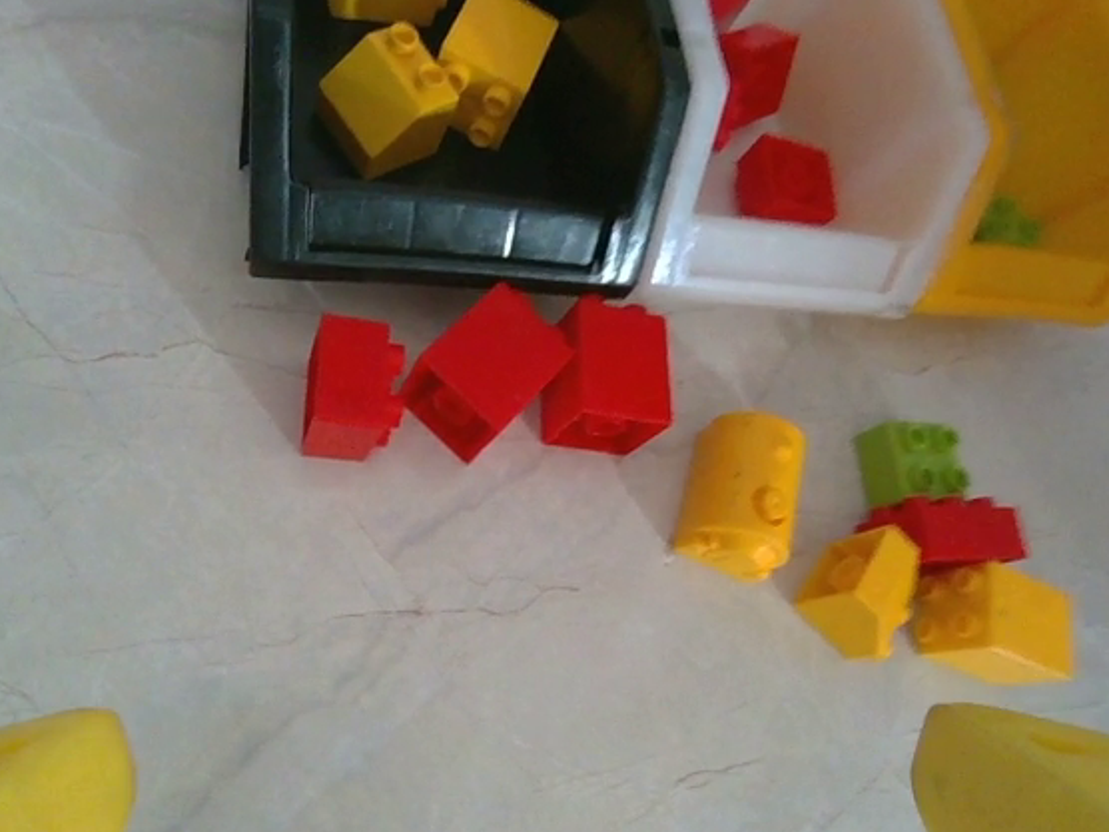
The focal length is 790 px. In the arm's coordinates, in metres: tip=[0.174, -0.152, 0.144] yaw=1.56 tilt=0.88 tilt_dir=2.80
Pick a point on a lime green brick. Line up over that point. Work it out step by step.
Lime green brick: pixel (910, 459)
Where the gripper would land: (340, 751)
Gap right in the picture ≈ 0.199 m
Gap up in the picture ≈ 0.099 m
Picture right, in the arm's axes = (cos(yaw), sin(yaw)) = (cos(1.56), sin(1.56)) = (0.011, 1.000)
Picture up, in the arm's axes = (-sin(yaw), cos(yaw)) = (-1.000, 0.011)
Move = gap right × picture right + gap up × picture up = 0.199 × (0.011, 1.000) + 0.099 × (-1.000, 0.011) = (-0.097, 0.200) m
Goal = tip + move = (0.174, -0.152) + (-0.097, 0.200) = (0.077, 0.048) m
Distance to move = √((-0.097)² + 0.200²) = 0.222 m
Lined up to begin with (within 0.02 m)? 0.222 ≥ 0.02, so no
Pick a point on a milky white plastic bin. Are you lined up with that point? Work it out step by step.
Milky white plastic bin: pixel (878, 96)
Where the gripper would land: (340, 751)
Gap right in the picture ≈ 0.179 m
Gap up in the picture ≈ 0.234 m
Picture right, in the arm's axes = (cos(yaw), sin(yaw)) = (cos(1.56), sin(1.56)) = (0.011, 1.000)
Picture up, in the arm's axes = (-sin(yaw), cos(yaw)) = (-1.000, 0.011)
Move = gap right × picture right + gap up × picture up = 0.179 × (0.011, 1.000) + 0.234 × (-1.000, 0.011) = (-0.232, 0.182) m
Goal = tip + move = (0.174, -0.152) + (-0.232, 0.182) = (-0.058, 0.030) m
Distance to move = √((-0.232)² + 0.182²) = 0.295 m
Lined up (within 0.02 m)? 0.295 ≥ 0.02, so no
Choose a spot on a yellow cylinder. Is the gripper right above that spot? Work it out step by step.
Yellow cylinder: pixel (737, 519)
Where the gripper would land: (340, 751)
Gap right in the picture ≈ 0.114 m
Gap up in the picture ≈ 0.067 m
Picture right, in the arm's axes = (cos(yaw), sin(yaw)) = (cos(1.56), sin(1.56)) = (0.011, 1.000)
Picture up, in the arm's axes = (-sin(yaw), cos(yaw)) = (-1.000, 0.011)
Move = gap right × picture right + gap up × picture up = 0.114 × (0.011, 1.000) + 0.067 × (-1.000, 0.011) = (-0.066, 0.115) m
Goal = tip + move = (0.174, -0.152) + (-0.066, 0.115) = (0.108, -0.037) m
Distance to move = √((-0.066)² + 0.115²) = 0.133 m
Lined up (within 0.02 m)? 0.133 ≥ 0.02, so no
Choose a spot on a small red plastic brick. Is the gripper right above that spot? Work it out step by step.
Small red plastic brick: pixel (479, 376)
Where the gripper would land: (340, 751)
Gap right in the picture ≈ 0.027 m
Gap up in the picture ≈ 0.100 m
Picture right, in the arm's axes = (cos(yaw), sin(yaw)) = (cos(1.56), sin(1.56)) = (0.011, 1.000)
Picture up, in the arm's axes = (-sin(yaw), cos(yaw)) = (-1.000, 0.011)
Move = gap right × picture right + gap up × picture up = 0.027 × (0.011, 1.000) + 0.100 × (-1.000, 0.011) = (-0.100, 0.028) m
Goal = tip + move = (0.174, -0.152) + (-0.100, 0.028) = (0.074, -0.124) m
Distance to move = √((-0.100)² + 0.028²) = 0.104 m
Lined up (within 0.02 m)? 0.104 ≥ 0.02, so no
